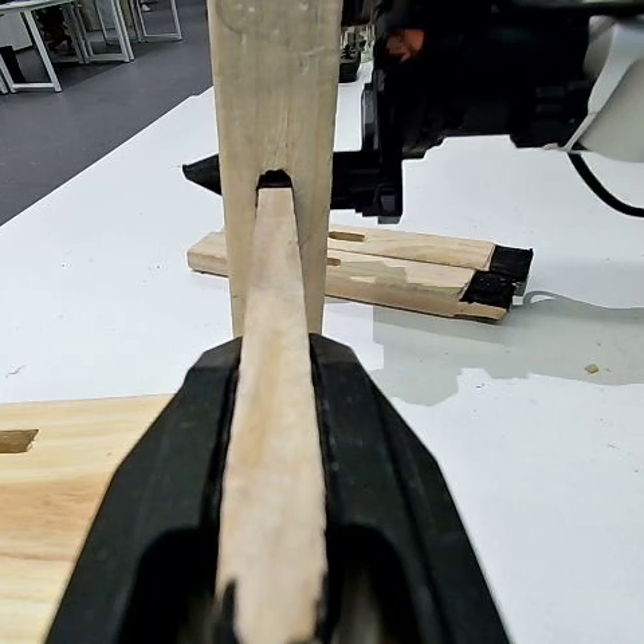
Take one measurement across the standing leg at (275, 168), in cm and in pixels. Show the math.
Physical span ≈ 3.5 cm
Edge pixels: (222, 168), (330, 168)
Apparent span = 330 - 222 = 108 px
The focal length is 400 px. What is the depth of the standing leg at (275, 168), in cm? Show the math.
Depth = focal length × physical span / apparent span = 400 × 3.5 / 108 = 13.0 cm
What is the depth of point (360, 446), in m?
0.061
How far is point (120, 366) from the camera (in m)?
0.275
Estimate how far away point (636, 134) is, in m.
0.174
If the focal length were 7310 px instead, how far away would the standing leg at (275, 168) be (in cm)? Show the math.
Depth = focal length × physical span / apparent span = 7310 × 3.5 / 108 = 236.9 cm
